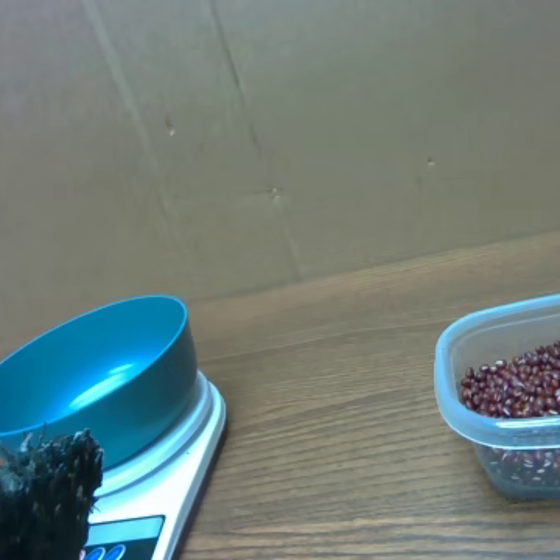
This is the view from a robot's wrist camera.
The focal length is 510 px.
Operator: The gripper must shift which way to line up with the small white rectangular scale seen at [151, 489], left or right? Use a full sentence.
Robot: To reach the small white rectangular scale, the hand has to go left.
Operator: Is the blue bowl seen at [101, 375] on the gripper's right or left side? Use a full sentence.
Robot: Horizontally, the blue bowl is offset from the gripper to the left.
Operator: Is the gripper going to be short of the small white rectangular scale even after moving 100 mm in the direction it points? Answer yes or no.
Robot: yes
Operator: In the gripper frame, where vertically is the small white rectangular scale compared with the gripper's line of pointing? [mm] Roughly is fine. Use a full sentence.
Robot: On the wrist cam picture, the small white rectangular scale is away from where the fingers aim, vertically, by 207 mm down.
